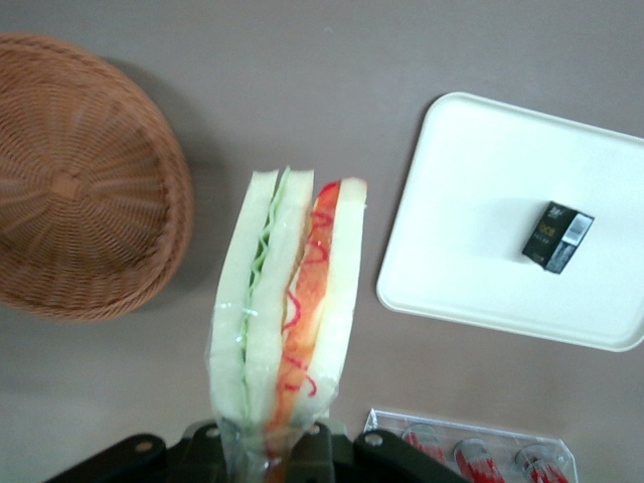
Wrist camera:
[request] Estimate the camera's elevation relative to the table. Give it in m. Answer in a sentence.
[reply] It's 0.449 m up.
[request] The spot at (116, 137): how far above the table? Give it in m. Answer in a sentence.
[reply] It's 0.018 m up.
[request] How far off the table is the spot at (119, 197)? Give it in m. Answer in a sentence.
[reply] Its height is 0.017 m.
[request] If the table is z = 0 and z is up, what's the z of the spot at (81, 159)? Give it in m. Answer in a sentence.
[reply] It's 0.018 m up.
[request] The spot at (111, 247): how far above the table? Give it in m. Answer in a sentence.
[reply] Its height is 0.019 m.
